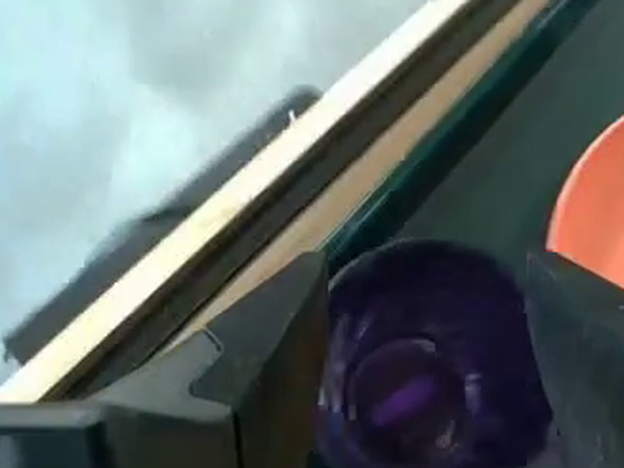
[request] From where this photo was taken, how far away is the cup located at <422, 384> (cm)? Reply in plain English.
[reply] In this image, the depth of the cup located at <422, 384> is roughly 28.8cm.
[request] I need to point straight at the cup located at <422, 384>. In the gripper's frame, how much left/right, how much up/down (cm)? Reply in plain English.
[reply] To line the gripper up with the cup located at <422, 384> in its own frame, it should move 1.0cm to the right and 13.5cm down.
